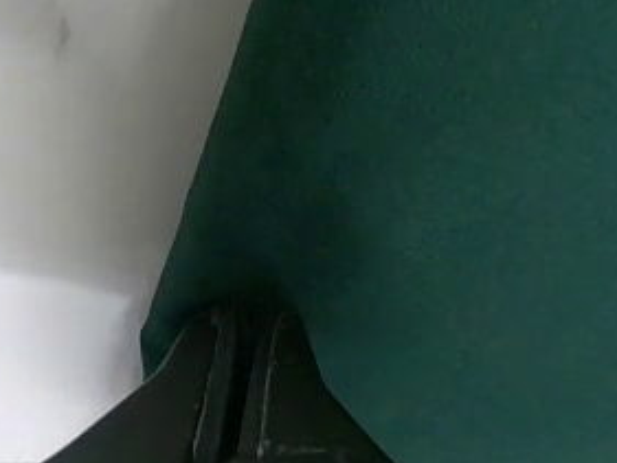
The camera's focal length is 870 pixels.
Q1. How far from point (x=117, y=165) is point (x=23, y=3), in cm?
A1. about 2.9 cm

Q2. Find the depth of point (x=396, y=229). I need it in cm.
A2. about 14.6 cm

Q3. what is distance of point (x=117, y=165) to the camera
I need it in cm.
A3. about 12.4 cm

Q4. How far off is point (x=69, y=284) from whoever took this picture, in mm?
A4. about 138 mm

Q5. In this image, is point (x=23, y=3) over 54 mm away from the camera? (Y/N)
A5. Y

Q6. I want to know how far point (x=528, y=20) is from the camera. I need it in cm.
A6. about 12.4 cm

